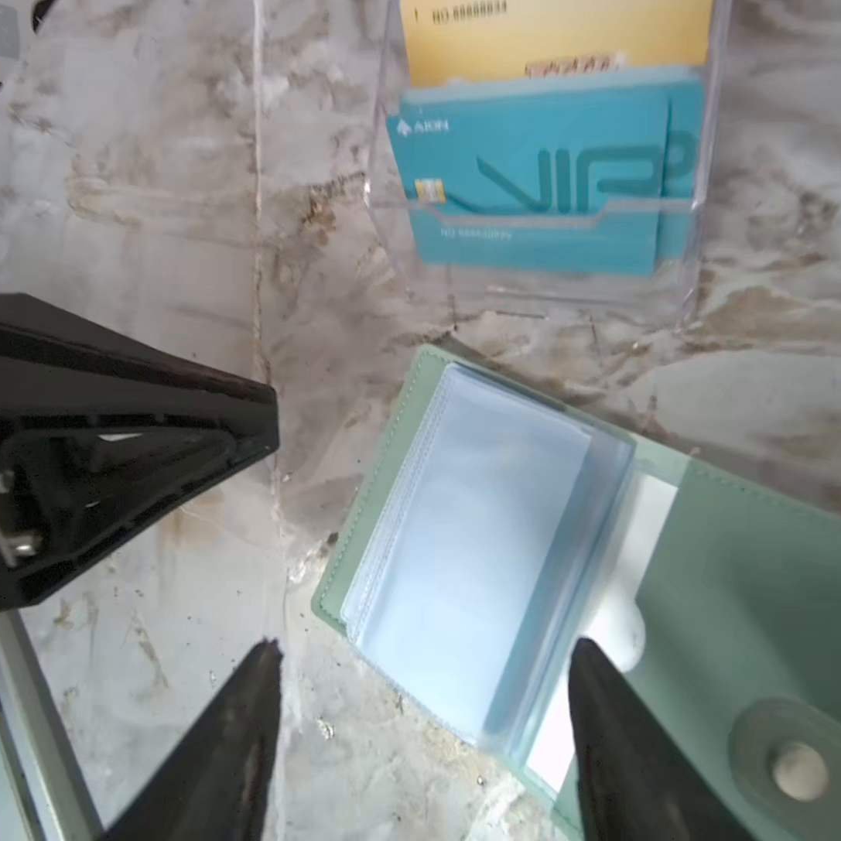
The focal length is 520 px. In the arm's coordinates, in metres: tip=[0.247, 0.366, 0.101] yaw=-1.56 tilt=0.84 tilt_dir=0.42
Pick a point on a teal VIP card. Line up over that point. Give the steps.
Teal VIP card: at (536, 178)
Where the gripper would land: (518, 612)
Error right in the image: about 0.020 m
Error up in the image: about 0.122 m
Image right, in the arm's axes = (cos(yaw), sin(yaw)) = (cos(-1.56), sin(-1.56)) = (0.011, -1.000)
Image up, in the arm's axes = (-sin(yaw), cos(yaw)) = (1.000, 0.011)
Move = error right * image right + error up * image up = 0.020 * (0.011, -1.000) + 0.122 * (1.000, 0.011) = (0.122, -0.019) m
New position = tip + move = (0.247, 0.366) + (0.122, -0.019) = (0.369, 0.347) m
Length of the move = sqrt(0.122^2 + (-0.019)^2) = 0.123 m
Lined up to begin with (within 0.02 m)? 0.123 >= 0.02, so no
